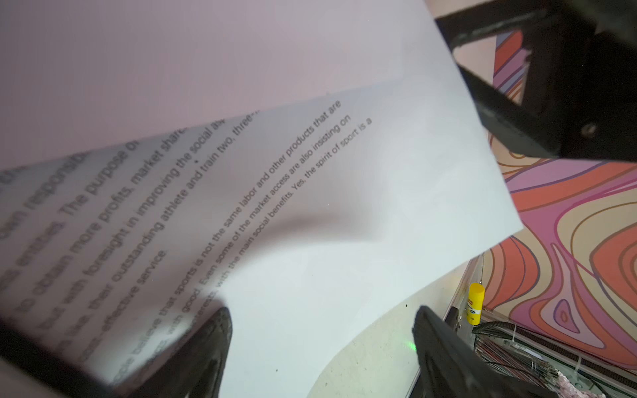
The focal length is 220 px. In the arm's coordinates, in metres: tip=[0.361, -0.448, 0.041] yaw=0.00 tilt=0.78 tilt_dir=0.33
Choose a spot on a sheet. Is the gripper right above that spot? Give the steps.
Sheet: pixel (262, 246)
Going straight down, the gripper lands at: (281, 292)
Gap right in the picture ~ -0.009 m
Gap up in the picture ~ 0.027 m
Picture right, in the arm's axes = (cos(yaw), sin(yaw)) = (cos(0.00), sin(0.00)) = (1.000, 0.000)
Picture up, in the arm's axes = (-sin(yaw), cos(yaw)) = (0.000, 1.000)
Move = gap right * picture right + gap up * picture up = -0.009 * (1.000, 0.000) + 0.027 * (0.000, 1.000) = (-0.009, 0.027) m
New position = tip + move = (0.361, -0.448) + (-0.009, 0.027) = (0.352, -0.421) m
Distance to move = sqrt((-0.009)**2 + 0.027**2) = 0.028 m
Lined up (within 0.02 m)? 0.028 >= 0.02, so no
